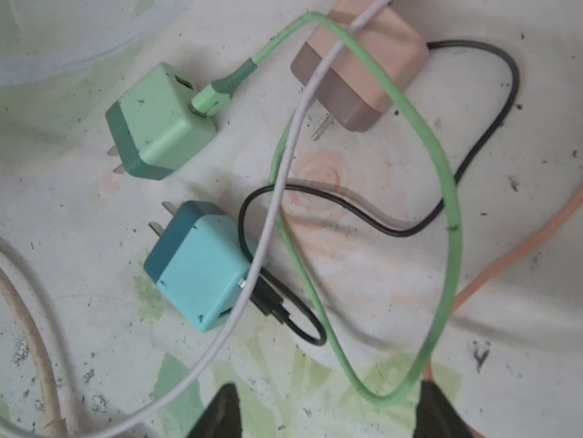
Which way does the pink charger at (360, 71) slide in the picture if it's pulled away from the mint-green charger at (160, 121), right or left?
Right
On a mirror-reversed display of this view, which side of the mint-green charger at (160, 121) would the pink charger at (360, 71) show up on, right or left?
Left
